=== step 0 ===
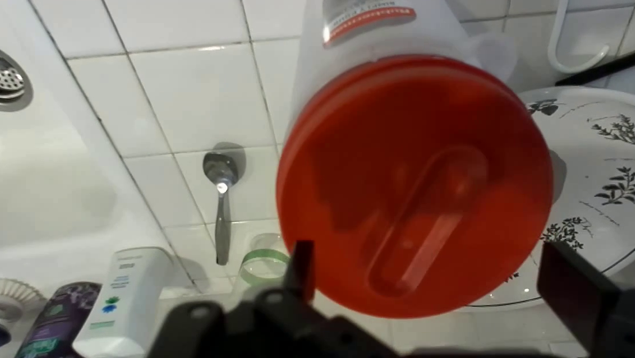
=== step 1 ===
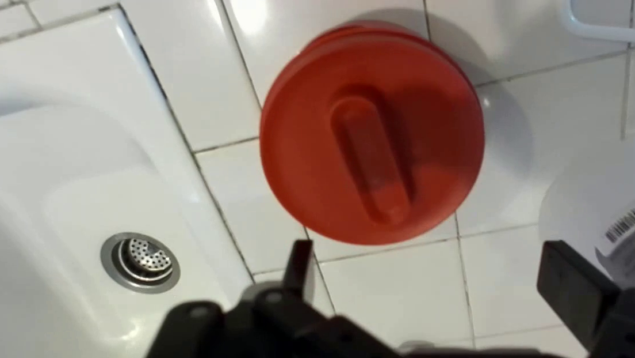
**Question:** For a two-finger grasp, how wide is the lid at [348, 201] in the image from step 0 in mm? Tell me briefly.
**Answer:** About 112 millimeters, judging by the image.

